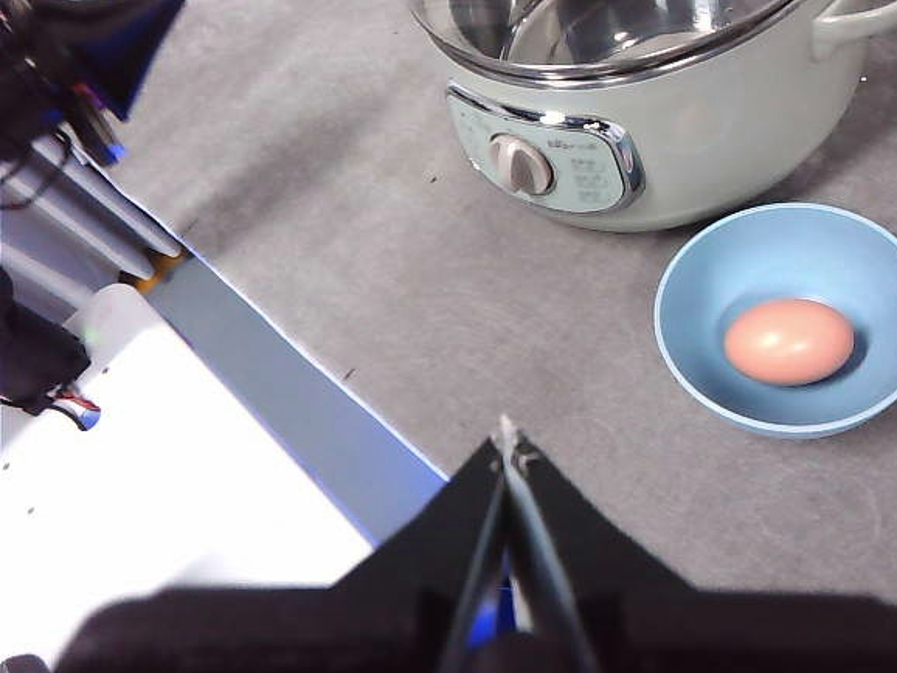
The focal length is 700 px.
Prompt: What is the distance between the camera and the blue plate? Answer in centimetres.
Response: around 35.9 centimetres

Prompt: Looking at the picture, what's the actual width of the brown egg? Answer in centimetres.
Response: around 4.2 centimetres

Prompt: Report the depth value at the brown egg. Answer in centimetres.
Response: around 33.8 centimetres

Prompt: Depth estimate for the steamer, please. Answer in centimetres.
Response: around 32.2 centimetres

